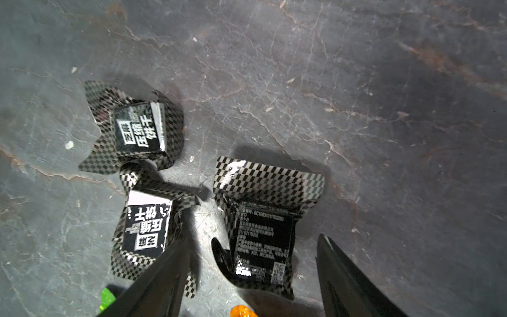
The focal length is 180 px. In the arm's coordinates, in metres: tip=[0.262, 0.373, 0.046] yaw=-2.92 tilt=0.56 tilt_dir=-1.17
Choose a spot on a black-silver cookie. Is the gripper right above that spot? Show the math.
Black-silver cookie: pixel (260, 219)
Where the gripper would land: (253, 243)
Error right in the picture ~ 0.004 m
Error up in the picture ~ 0.013 m
Picture right, in the arm's axes = (cos(yaw), sin(yaw)) = (cos(-2.92), sin(-2.92)) = (-0.976, -0.220)
Picture up, in the arm's axes = (-sin(yaw), cos(yaw)) = (0.220, -0.976)
Move = error right * picture right + error up * picture up = 0.004 * (-0.976, -0.220) + 0.013 * (0.220, -0.976) = (-0.001, -0.014) m
Target = tip + move = (0.262, 0.373) + (-0.001, -0.014) = (0.261, 0.359) m
Length of the move = sqrt((-0.001)**2 + (-0.014)**2) = 0.014 m
Lined up (within 0.02 m)? 0.014 < 0.02, so yes
